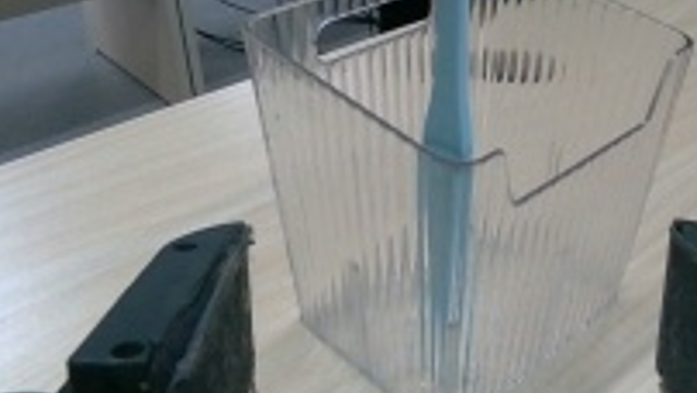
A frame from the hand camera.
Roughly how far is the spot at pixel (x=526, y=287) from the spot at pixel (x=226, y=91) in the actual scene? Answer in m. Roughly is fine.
approx. 0.28 metres
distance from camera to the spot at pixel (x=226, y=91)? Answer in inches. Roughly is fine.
approx. 18 inches
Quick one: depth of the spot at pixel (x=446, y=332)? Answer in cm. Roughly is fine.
approx. 20 centimetres
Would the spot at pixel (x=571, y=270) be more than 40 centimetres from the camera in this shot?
no
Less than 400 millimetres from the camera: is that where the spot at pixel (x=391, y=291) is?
yes
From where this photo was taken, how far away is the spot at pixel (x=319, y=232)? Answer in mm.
approx. 237 millimetres
